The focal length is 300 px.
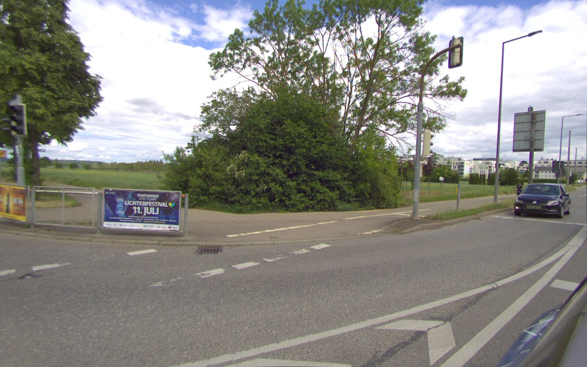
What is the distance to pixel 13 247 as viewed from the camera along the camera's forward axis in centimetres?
595

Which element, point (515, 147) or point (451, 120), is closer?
point (451, 120)

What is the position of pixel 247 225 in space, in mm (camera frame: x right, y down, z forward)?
(-1258, 1298, 9074)

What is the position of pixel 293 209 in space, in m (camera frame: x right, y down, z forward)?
(0.19, 1.29, 13.66)

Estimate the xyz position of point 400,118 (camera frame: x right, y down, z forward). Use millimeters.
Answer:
(7593, -4023, 20712)

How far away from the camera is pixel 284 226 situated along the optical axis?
889 centimetres

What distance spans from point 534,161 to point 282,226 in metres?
28.4

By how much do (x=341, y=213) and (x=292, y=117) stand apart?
4808 mm

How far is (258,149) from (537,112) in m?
26.6

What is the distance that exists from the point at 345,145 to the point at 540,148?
68.3 feet

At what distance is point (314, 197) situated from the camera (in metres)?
14.2

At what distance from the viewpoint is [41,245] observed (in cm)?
616

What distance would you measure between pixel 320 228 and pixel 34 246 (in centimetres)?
653

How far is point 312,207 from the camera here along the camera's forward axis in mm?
14369

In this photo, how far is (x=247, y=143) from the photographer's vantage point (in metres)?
13.5

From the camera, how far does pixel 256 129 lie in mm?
13208

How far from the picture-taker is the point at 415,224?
30.1ft

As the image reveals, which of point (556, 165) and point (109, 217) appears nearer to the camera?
point (109, 217)

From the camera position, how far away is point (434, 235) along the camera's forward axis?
26.9 feet

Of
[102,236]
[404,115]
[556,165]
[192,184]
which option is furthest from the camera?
[556,165]

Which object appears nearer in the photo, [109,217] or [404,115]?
[109,217]

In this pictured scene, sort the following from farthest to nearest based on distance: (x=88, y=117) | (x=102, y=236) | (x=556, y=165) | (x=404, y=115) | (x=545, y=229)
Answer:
(x=556, y=165)
(x=404, y=115)
(x=88, y=117)
(x=545, y=229)
(x=102, y=236)

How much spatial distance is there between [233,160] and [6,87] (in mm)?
9621
